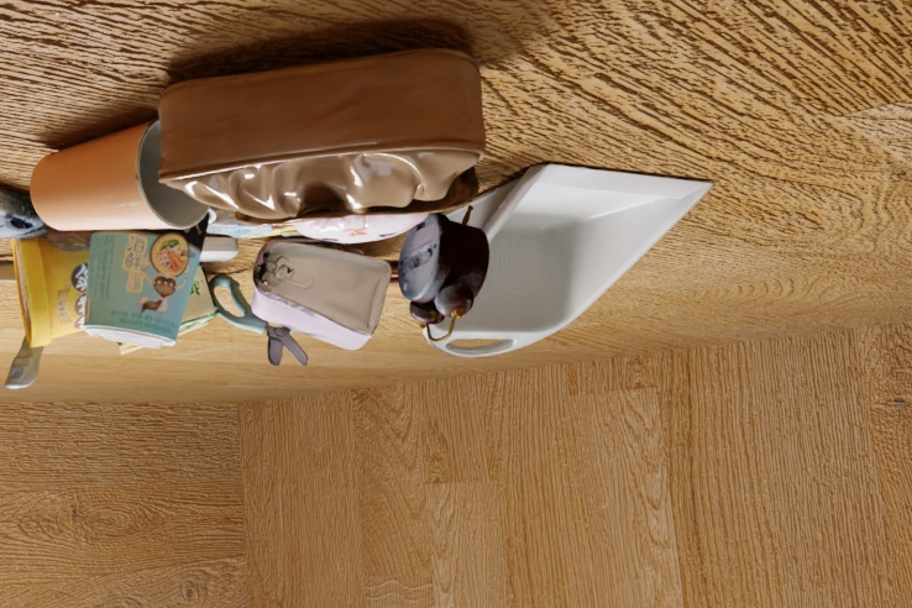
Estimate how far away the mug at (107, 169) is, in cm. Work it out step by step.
Edges: (33, 206), (207, 206)
Actual size ≈ 12.4 cm
Apparent size = 207 - 33 = 174 px
Focal length ≈ 1130 px
Depth = focal length × actual size / apparent size = 1130 × 12.4 / 174 = 80.5 cm
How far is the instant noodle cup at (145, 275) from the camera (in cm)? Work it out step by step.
Edges: (144, 231), (144, 347)
Actual size ≈ 9.9 cm
Apparent size = 347 - 231 = 116 px
Depth = focal length × actual size / apparent size = 1130 × 9.9 / 116 = 96.4 cm
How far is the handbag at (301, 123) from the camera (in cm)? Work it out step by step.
Edges: (160, 146), (485, 127)
Actual size ≈ 20.2 cm
Apparent size = √((485 - 160)² + (146 - 127)²) = 326 px
Depth = focal length × actual size / apparent size = 1130 × 20.2 / 326 = 70.0 cm
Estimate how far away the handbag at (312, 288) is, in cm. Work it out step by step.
Edges: (253, 275), (383, 308)
Actual size ≈ 14.9 cm
Apparent size = √((383 - 253)² + (308 - 275)²) = 134 px
Depth = focal length × actual size / apparent size = 1130 × 14.9 / 134 = 125.6 cm
